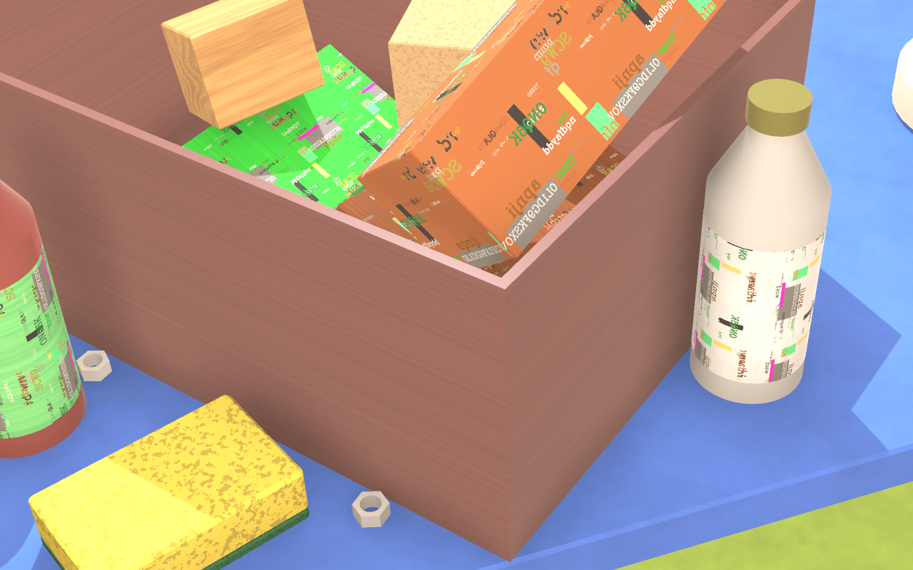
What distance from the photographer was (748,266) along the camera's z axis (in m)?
0.70

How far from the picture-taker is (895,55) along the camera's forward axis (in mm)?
1022

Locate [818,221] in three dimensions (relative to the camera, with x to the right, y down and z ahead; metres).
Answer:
(0.175, -0.031, 0.691)

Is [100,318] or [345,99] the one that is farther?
[345,99]

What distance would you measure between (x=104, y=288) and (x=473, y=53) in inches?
9.57

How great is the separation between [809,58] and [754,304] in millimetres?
368

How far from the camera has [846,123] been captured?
95.9 centimetres

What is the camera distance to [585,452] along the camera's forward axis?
71.5 cm

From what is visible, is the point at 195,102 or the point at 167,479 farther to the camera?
the point at 195,102

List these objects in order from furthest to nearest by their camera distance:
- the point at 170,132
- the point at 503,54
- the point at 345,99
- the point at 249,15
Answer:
the point at 170,132 > the point at 345,99 > the point at 249,15 > the point at 503,54

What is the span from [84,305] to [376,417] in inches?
8.18

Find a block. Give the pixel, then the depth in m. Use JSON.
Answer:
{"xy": [242, 58], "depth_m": 0.828}

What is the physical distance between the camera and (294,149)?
86.4 centimetres

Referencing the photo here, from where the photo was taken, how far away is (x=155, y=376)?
0.79 metres

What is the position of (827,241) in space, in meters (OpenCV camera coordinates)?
(0.223, -0.026, 0.862)

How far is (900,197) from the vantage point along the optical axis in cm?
89.3

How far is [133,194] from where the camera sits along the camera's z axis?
0.70 metres

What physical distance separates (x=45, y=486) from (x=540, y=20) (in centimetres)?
34.5
